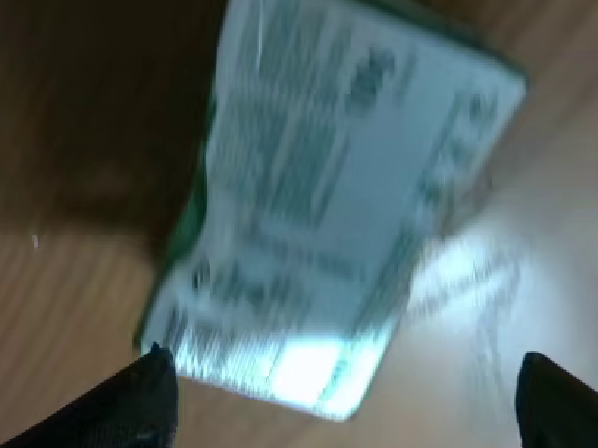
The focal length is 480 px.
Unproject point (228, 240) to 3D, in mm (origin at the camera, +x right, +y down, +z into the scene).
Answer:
(-13, 3, 94)

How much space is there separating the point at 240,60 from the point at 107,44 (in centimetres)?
4.6

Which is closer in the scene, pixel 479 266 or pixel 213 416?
pixel 479 266

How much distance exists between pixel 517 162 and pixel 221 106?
0.240ft

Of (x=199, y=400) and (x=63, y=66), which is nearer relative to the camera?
(x=63, y=66)

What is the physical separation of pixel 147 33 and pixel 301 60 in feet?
0.161

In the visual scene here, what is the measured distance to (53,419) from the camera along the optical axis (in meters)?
0.070

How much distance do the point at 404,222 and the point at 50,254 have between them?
0.325 ft

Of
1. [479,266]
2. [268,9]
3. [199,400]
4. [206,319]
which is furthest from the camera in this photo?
[199,400]

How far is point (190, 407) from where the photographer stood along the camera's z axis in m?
0.151

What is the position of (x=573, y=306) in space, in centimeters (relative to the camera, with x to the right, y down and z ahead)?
(7.7, 2.3, 12.6)

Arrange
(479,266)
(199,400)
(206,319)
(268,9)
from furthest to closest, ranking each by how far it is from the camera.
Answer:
1. (199,400)
2. (479,266)
3. (206,319)
4. (268,9)

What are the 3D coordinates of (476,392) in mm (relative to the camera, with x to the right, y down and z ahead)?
(54, 51, 140)

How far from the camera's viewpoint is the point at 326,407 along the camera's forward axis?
0.360ft

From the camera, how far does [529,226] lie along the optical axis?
0.119 m

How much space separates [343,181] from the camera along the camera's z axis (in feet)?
0.286

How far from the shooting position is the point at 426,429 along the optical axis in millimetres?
146

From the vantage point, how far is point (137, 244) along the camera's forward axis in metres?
0.132

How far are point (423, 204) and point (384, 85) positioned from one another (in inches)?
0.91

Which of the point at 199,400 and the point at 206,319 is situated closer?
the point at 206,319

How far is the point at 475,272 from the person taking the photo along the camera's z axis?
0.410 feet

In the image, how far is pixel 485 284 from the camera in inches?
4.96
